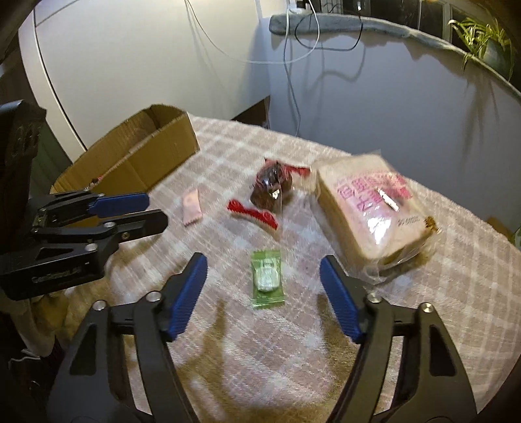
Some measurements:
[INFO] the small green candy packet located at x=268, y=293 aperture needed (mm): 22
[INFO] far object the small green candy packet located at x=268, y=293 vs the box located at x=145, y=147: box
